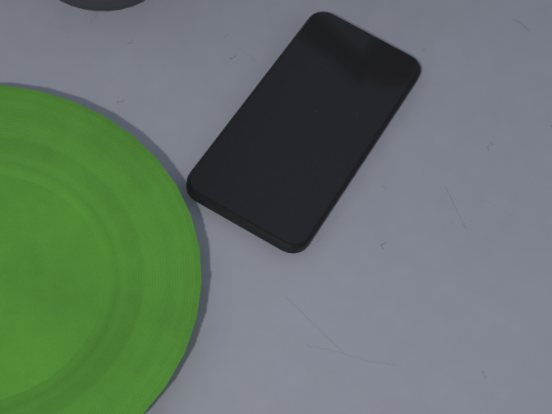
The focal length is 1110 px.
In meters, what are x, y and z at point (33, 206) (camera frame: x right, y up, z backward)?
(-0.124, 0.000, -0.570)

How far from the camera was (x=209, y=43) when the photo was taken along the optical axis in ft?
2.11

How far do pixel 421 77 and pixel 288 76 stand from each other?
0.268 feet

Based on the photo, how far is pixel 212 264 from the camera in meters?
0.57

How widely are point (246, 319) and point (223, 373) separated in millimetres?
31

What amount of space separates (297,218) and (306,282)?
0.112 ft

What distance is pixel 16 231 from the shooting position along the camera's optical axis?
0.56m

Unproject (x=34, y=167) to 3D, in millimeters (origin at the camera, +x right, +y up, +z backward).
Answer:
(-125, 20, -579)

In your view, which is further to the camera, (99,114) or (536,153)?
(536,153)

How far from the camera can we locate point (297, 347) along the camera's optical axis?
553 millimetres

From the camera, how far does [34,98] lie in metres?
0.59

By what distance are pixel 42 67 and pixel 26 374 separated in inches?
7.20

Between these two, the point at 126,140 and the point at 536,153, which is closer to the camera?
the point at 126,140

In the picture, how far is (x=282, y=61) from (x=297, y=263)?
12.6 cm

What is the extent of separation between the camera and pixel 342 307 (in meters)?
0.57

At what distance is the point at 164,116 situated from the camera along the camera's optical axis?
0.61m

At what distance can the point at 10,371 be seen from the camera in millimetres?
524

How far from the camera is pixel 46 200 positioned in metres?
0.57

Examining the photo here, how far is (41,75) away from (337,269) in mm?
196

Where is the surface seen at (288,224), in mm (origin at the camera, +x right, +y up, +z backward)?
(7, -9, -579)
